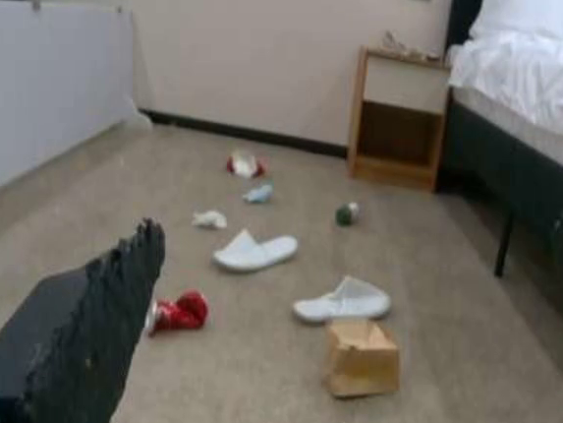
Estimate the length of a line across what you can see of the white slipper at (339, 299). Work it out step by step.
True size ≈ 24.1 cm
Edge pixels: (294, 303), (387, 295)
Size in the image = √((387 - 294)² + (303 - 295)²) = 93 px
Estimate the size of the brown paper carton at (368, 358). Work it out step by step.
True size ≈ 13.8 cm
Edge pixels: (328, 358), (398, 358)
Size in the image = 398 - 328 = 70 px
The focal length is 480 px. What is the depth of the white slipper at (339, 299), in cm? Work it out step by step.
Depth = focal length × true size / size in the image = 480 × 24.1 / 93 = 124.4 cm
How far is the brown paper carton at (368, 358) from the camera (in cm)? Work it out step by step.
Depth = focal length × true size / size in the image = 480 × 13.8 / 70 = 94.6 cm
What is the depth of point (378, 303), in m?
1.207
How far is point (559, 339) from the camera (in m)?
1.247
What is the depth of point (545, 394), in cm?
104.4
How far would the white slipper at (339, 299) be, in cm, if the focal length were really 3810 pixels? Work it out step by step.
Depth = focal length × true size / size in the image = 3810 × 24.1 / 93 = 987.3 cm
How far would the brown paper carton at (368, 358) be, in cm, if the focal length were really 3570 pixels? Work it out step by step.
Depth = focal length × true size / size in the image = 3570 × 13.8 / 70 = 703.8 cm
